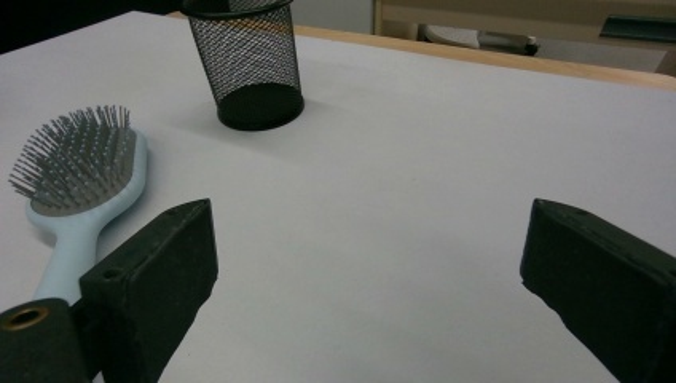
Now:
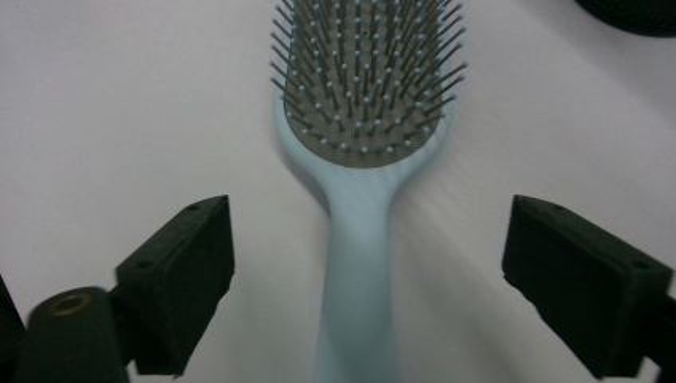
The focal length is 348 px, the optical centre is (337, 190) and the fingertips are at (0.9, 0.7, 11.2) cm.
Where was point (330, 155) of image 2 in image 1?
[57, 213]
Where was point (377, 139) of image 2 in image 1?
[86, 196]
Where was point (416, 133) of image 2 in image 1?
[112, 188]
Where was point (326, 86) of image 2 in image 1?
[50, 179]
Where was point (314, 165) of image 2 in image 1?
[47, 222]
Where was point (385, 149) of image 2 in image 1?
[92, 199]
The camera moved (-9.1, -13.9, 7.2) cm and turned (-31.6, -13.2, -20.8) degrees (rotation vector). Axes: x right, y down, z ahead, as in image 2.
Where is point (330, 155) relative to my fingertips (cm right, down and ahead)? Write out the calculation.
Same point in image 1: (57, 213)
Lens distortion: small
With the camera's turn undone = (57, 213) rotated by (31.6, 13.2, 20.8) degrees = (176, -76)
Parallax in y = -76 - 155 = -231 px
Pixels from centre = -76 - 190 = -266 px
Depth = (focal length · move down - pixels from centre · move ahead) / parallax = (348 · (-13.9) - (-266) · 7.2) / (-231) = (-4837.2 - (-1915.2)) / (-231) = -2922 / (-231) = 12.6 cm
Right of the camera = (x - centre x) · depth / focal length = (330 - 337) · 12.6 / 348 = -0.3 cm
Down from the camera = (y - centre y) · depth / focal length = (155 - 190) · 12.6 / 348 = -1.3 cm
Offset = (right, down, depth) - fingertips = (-0.3, -1.3, 12.6) - (0.9, 0.7, 11.2) = (-1.2, -2.0, 1.4) cm
Between the fingers? no
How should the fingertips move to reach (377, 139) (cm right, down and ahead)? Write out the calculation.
Same point in image 1: (86, 196)
Lens distortion: small
With the camera's turn undone = (86, 196) rotated by (31.6, 13.2, 20.8) degrees = (203, -89)
Parallax in y = -89 - 139 = -228 px
Pixels from centre = -89 - 190 = -279 px
Depth = (focal length · move down - pixels from centre · move ahead) / parallax = (348 · (-13.9) - (-279) · 7.2) / (-228) = (-4837.2 - (-2008.8)) / (-228) = -2828.4 / (-228) = 12.4 cm
Right of the camera = (x - centre x) · depth / focal length = (377 - 337) · 12.4 / 348 = 1.4 cm
Down from the camera = (y - centre y) · depth / focal length = (139 - 190) · 12.4 / 348 = -1.8 cm
Offset = (right, down, depth) - fingertips = (1.4, -1.8, 12.4) - (0.9, 0.7, 11.2) = (0.5, -2.5, 1.2) cm
Between the fingers? no
